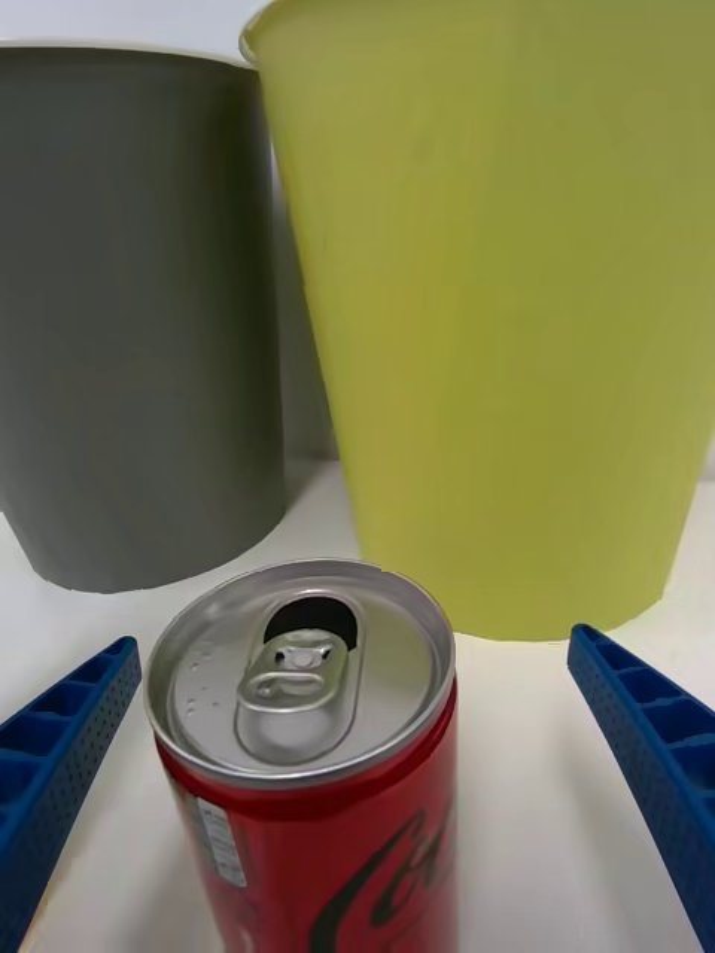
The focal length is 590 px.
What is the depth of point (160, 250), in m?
0.235
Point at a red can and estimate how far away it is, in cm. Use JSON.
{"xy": [319, 745], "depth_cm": 8.4}
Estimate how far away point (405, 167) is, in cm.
16.7
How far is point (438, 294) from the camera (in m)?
0.182
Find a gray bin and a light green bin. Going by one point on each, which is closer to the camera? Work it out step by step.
Gray bin: at (142, 329), depth ≈ 24.5 cm
Light green bin: at (508, 314), depth ≈ 17.9 cm
Depths: 17.9 < 24.5
Closer: light green bin
